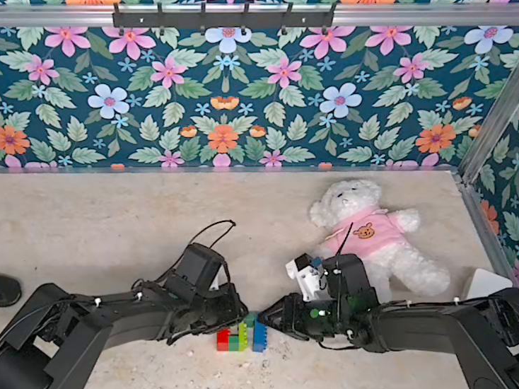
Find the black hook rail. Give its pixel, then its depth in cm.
(121, 19), 92.9 cm
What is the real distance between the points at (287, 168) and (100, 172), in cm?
44.9
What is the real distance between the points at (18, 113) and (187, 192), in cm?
41.2
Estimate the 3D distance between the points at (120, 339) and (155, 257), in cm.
46.1
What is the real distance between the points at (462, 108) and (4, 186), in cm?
104.7
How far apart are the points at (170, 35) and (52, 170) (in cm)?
46.1
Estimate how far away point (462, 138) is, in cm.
120.5
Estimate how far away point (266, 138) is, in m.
1.199
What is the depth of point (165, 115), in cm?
114.6
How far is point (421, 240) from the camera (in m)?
1.095
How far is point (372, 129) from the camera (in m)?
1.172
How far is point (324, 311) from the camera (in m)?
0.845
